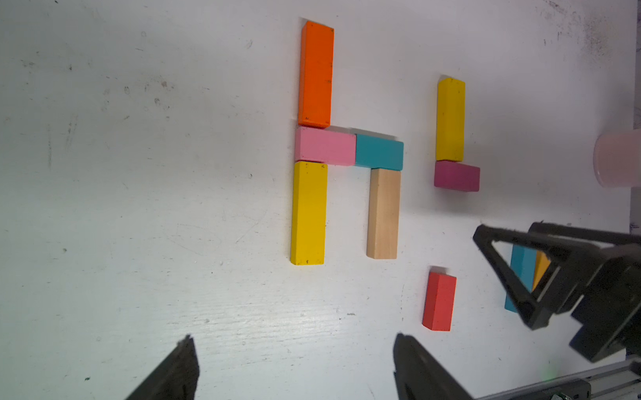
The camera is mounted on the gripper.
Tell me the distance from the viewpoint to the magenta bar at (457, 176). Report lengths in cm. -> 32.2 cm
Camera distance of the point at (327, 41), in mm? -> 250 mm
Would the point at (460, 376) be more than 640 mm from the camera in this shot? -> no
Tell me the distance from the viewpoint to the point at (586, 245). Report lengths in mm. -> 203 mm
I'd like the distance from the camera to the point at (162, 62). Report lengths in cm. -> 20.2 cm
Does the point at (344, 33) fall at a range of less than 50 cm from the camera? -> yes
